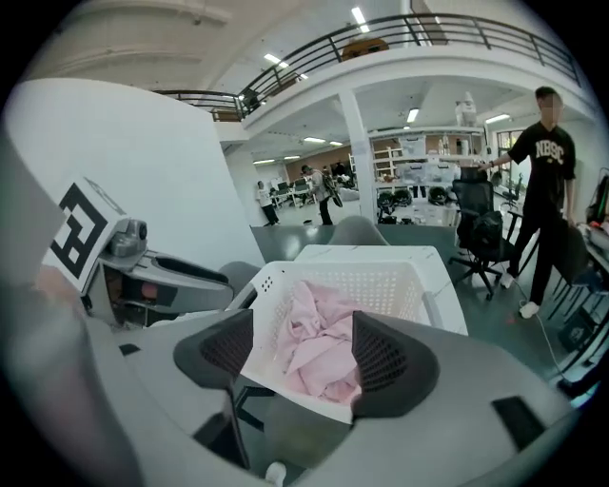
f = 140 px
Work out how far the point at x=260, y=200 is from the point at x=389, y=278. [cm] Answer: approx. 467.2 centimetres
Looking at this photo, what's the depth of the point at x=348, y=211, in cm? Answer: approx. 417.6 centimetres
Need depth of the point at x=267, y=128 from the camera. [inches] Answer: approx. 101.1 inches
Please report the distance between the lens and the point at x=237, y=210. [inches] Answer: approx. 53.3 inches
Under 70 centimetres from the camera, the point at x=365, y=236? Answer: no
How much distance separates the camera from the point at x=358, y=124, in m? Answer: approx. 1.753 metres
